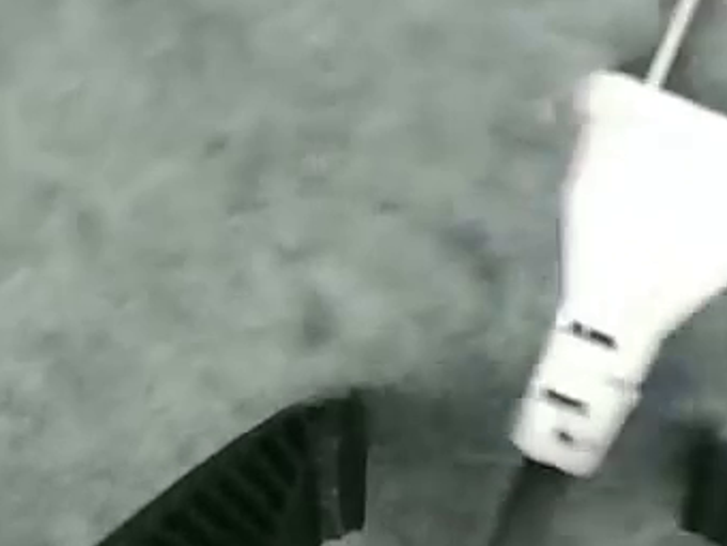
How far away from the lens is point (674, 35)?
0.095 metres

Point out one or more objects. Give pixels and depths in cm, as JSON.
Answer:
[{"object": "white two-prong plug", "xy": [678, 208], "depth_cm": 10.4}, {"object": "grey worktop", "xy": [56, 69], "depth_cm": 10.4}]

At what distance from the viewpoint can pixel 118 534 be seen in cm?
9.8

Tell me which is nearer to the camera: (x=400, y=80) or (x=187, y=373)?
(x=400, y=80)

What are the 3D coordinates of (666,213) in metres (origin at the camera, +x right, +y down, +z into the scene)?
(0.034, -0.007, 0.105)

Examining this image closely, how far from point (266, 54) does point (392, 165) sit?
1.8cm

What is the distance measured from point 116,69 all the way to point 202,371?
38mm

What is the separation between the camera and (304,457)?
0.361 feet

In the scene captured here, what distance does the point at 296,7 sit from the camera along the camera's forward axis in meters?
0.098

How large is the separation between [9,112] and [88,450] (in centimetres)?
4.6

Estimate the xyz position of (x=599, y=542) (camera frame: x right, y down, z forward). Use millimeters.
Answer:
(32, 36, 129)

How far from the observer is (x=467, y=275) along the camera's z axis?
0.364 ft

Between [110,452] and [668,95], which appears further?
[110,452]

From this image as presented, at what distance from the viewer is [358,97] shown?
10.2 centimetres

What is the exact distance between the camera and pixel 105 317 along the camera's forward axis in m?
0.118

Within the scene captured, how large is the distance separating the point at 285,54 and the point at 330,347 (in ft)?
0.119

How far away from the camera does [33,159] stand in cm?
10.9
